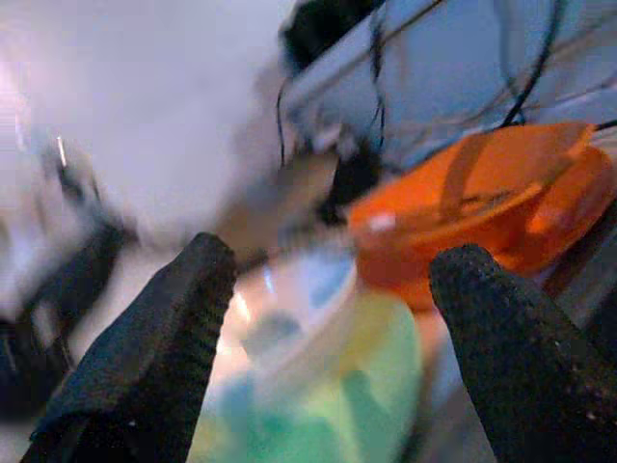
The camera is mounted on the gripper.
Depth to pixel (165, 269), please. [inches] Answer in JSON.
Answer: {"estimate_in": 3.2}
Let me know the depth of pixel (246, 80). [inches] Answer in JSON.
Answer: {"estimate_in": 32.3}
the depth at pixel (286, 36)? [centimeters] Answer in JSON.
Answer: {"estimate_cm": 74.1}
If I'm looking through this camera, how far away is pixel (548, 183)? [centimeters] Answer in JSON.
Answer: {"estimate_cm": 24.0}
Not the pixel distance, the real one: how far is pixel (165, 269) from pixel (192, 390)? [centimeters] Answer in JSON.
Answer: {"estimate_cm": 2.5}
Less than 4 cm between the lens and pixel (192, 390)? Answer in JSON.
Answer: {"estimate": false}
